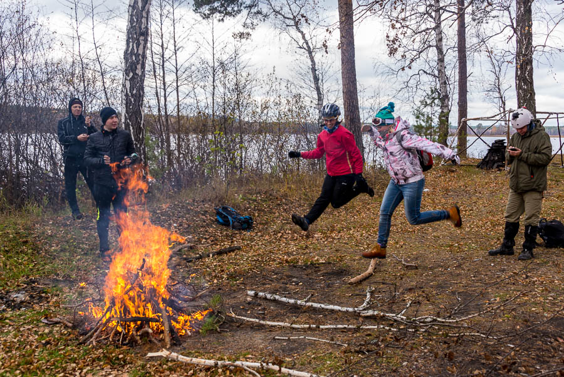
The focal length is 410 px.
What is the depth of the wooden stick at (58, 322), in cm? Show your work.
Edge pixels: (40, 319), (72, 324)
Real size ≈ 37.4 cm
Size in pixels = √((72 − 40)² + (324 − 319)²) = 32 px
Depth = focal length × real size / size in pixels = 410 × 37.4 / 32 = 479.2 cm
